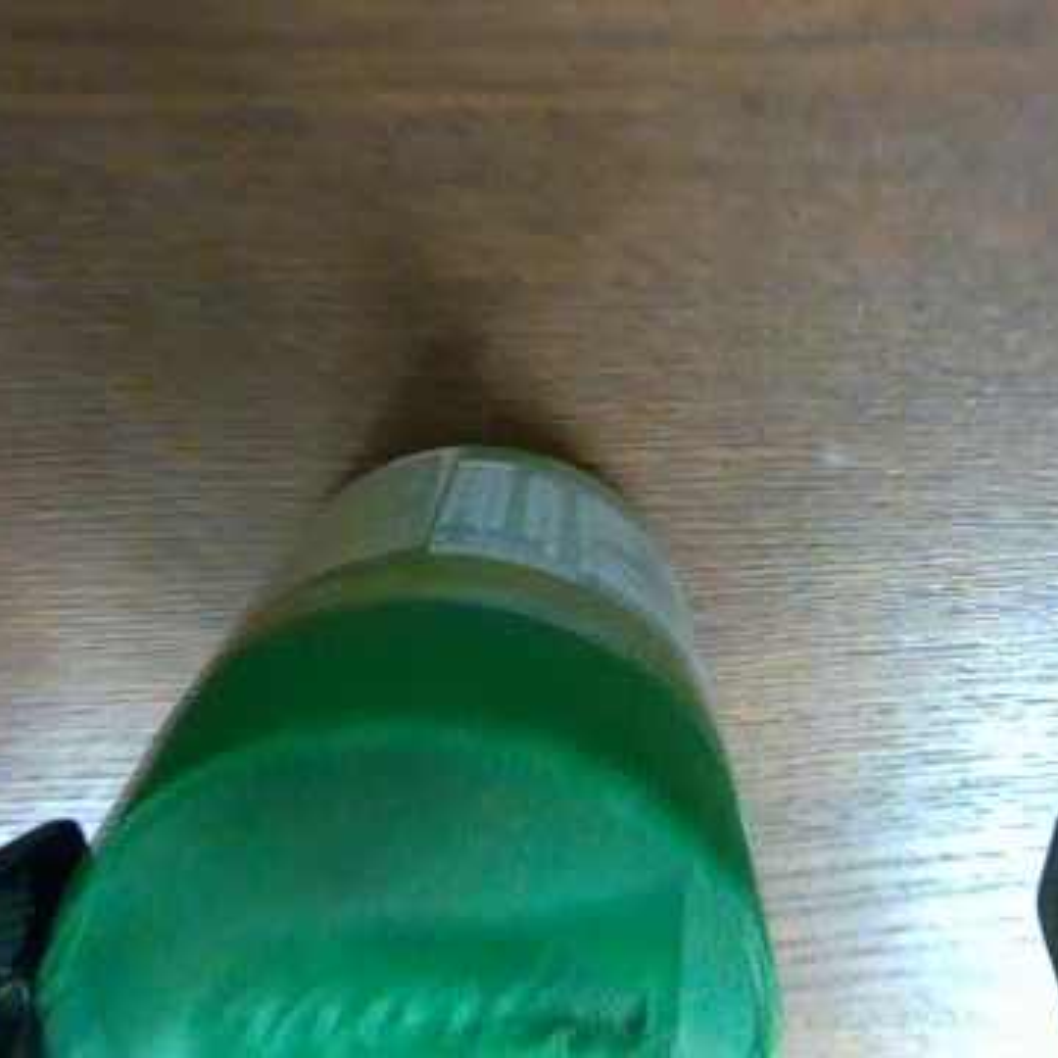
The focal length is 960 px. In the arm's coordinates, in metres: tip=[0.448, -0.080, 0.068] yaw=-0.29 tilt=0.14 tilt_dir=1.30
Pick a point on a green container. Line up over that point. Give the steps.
Green container: at (421, 868)
Going straight down, the gripper lands at: (569, 868)
Offset right in the picture ≈ -0.013 m
Offset up in the picture ≈ 0.011 m
Picture right, in the arm's axes = (cos(yaw), sin(yaw)) = (cos(-0.29), sin(-0.29)) = (0.958, -0.286)
Picture up, in the arm's axes = (-sin(yaw), cos(yaw)) = (0.286, 0.958)
Move = offset right · picture right + offset up · picture up = -0.013 · (0.958, -0.286) + 0.011 · (0.286, 0.958) = (-0.009, 0.014) m
Goal = tip + move = (0.448, -0.080) + (-0.009, 0.014) = (0.439, -0.066) m
Length of the move = √((-0.009)² + 0.014²) = 0.017 m
Lined up already (within 0.02 m)? 0.017 < 0.02, so yes
